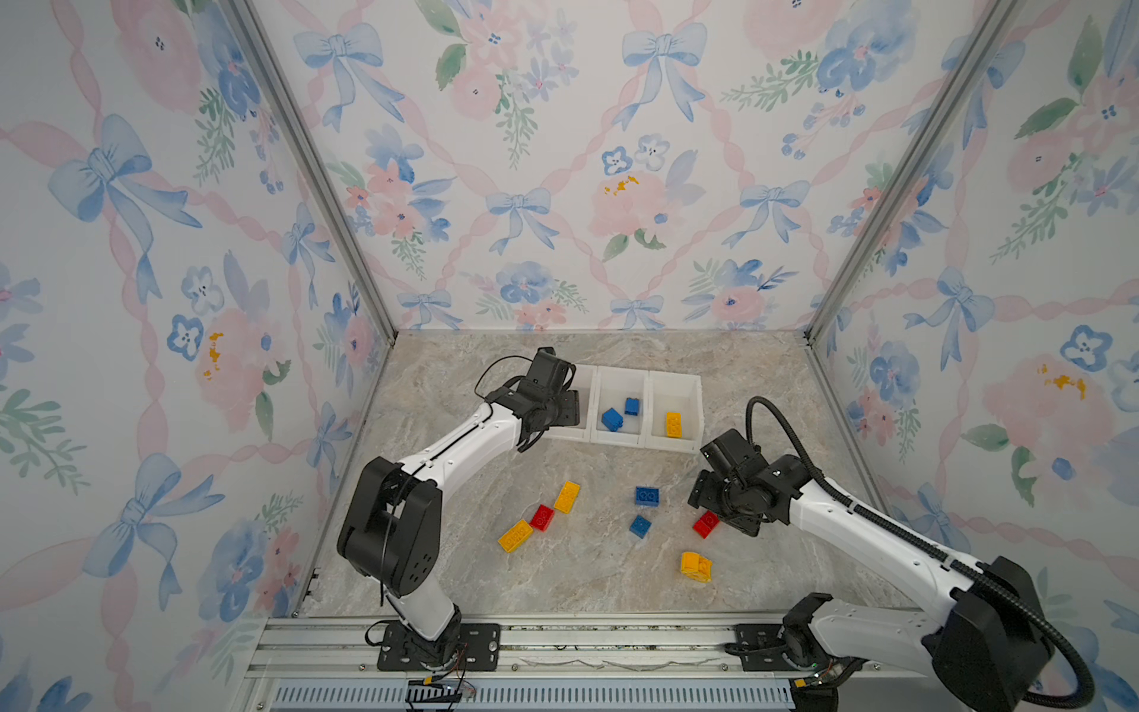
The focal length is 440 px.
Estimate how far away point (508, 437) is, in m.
0.61
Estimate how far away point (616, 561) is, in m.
0.85
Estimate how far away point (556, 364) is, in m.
0.70
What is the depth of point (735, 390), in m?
1.11
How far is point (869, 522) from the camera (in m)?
0.50
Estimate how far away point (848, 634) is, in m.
0.59
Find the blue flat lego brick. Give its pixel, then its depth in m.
(645, 496), 0.914 m
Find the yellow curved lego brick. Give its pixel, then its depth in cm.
(674, 422), 102.7 cm
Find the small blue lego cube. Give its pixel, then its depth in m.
(640, 526), 0.873 m
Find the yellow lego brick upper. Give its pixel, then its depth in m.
(567, 498), 0.911 m
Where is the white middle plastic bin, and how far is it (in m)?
(621, 396), 1.088 m
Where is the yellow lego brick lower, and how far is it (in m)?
(510, 540), 0.856 m
